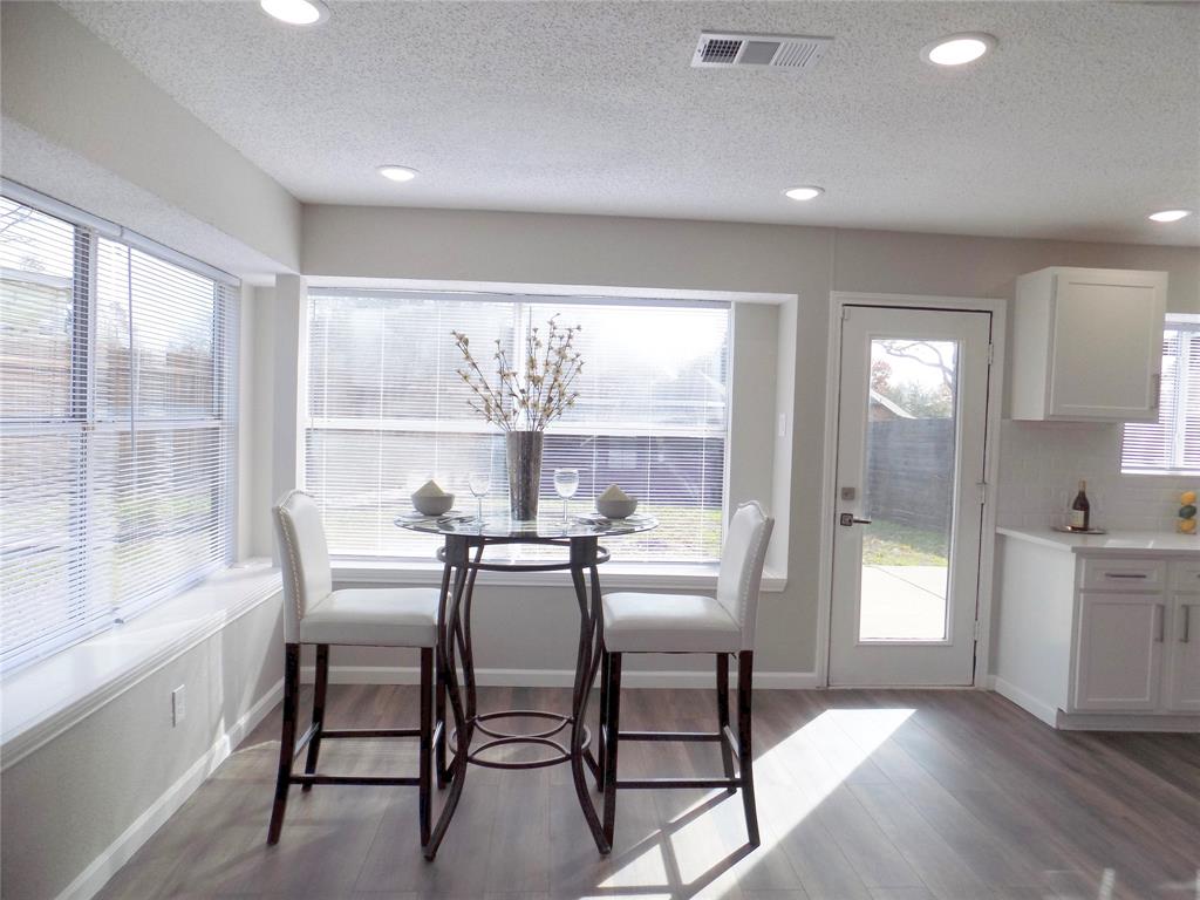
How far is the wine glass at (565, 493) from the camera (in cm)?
271.7
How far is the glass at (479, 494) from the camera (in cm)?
254.6
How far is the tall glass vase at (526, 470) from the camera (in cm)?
269.1
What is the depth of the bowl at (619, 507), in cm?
278.6
